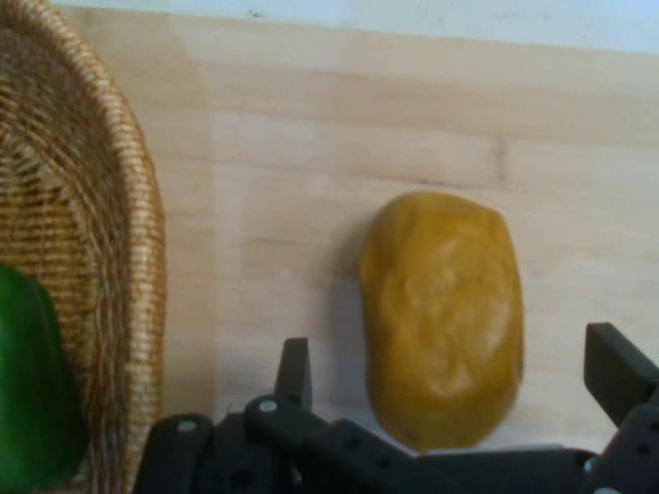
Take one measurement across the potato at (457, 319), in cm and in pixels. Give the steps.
True size ≈ 5.5 cm
Endpoints: (365, 325), (522, 315)
Apparent size = √((522 − 365)² + (325 − 315)²) = 157 px
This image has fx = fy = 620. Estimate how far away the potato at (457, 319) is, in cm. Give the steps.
Distance = focal length × true size / apparent size = 620 × 5.5 / 157 = 21.7 cm
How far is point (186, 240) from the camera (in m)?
0.265
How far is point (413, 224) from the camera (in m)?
0.224
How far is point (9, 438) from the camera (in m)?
0.184
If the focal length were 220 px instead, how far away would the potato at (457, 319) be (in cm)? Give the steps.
Distance = focal length × true size / apparent size = 220 × 5.5 / 157 = 7.7 cm
